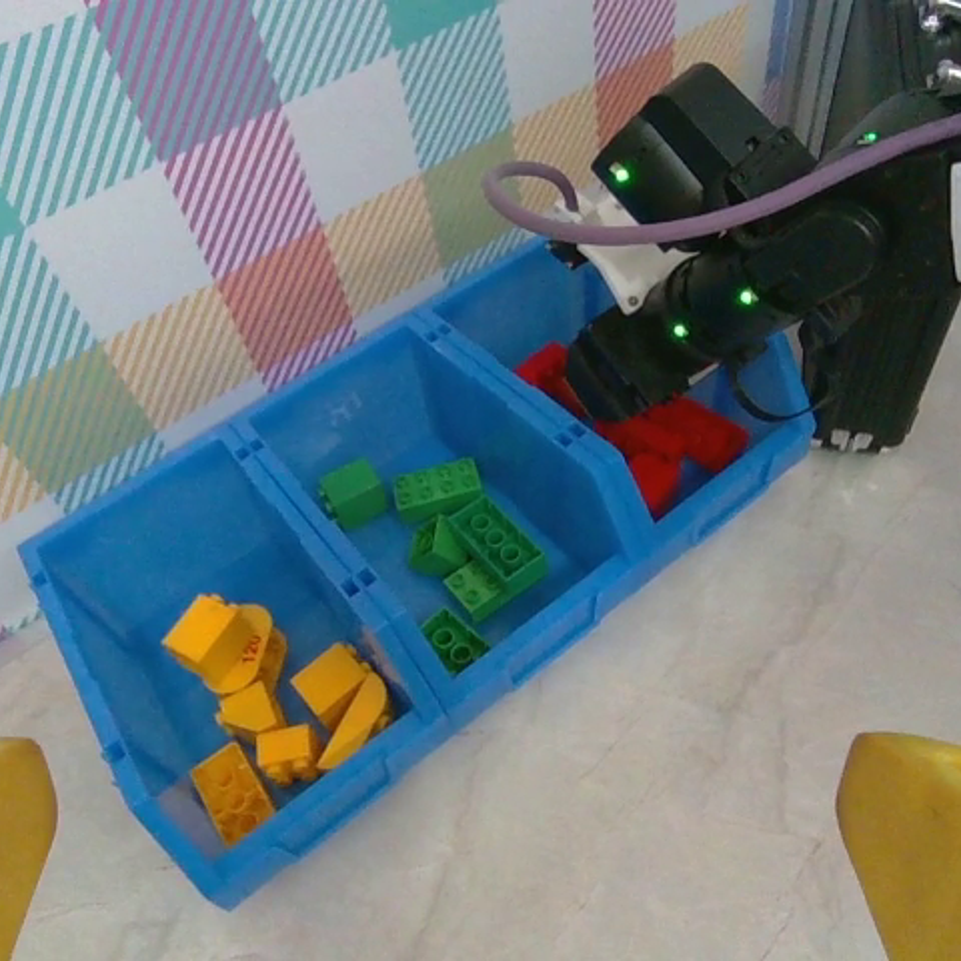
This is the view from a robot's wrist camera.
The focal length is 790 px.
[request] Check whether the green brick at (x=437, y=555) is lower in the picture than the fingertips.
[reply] no
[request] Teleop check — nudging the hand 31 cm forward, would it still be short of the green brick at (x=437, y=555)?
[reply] yes
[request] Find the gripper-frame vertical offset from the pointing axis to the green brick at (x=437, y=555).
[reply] down: 20.4 cm
